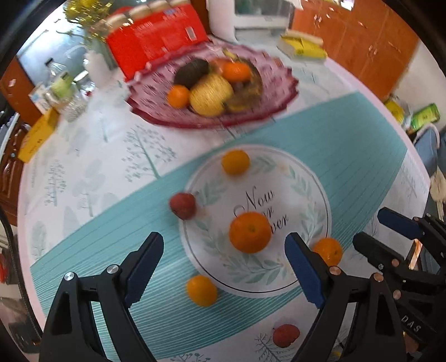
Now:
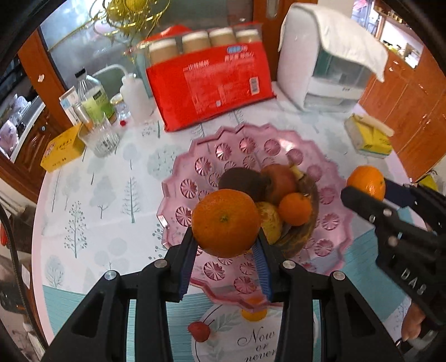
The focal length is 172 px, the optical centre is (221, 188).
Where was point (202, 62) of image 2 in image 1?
[147, 23]
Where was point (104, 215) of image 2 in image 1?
[81, 152]
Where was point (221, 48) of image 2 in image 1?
[159, 13]
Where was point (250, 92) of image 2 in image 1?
[189, 39]
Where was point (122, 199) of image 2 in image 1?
[95, 133]
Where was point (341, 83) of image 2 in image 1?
[263, 14]
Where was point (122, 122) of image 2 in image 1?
[87, 93]
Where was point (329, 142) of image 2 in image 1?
hidden
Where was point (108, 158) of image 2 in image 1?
[79, 118]
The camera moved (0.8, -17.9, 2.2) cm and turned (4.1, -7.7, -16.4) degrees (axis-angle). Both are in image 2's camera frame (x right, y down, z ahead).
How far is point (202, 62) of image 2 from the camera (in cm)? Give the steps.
In image 1: (147, 23)
Lens distortion: too large to triangulate
Depth by eye ~ 26.3 cm
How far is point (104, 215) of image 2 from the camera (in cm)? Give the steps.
In image 1: (81, 152)
Lens distortion: too large to triangulate
Depth by eye ~ 27.6 cm
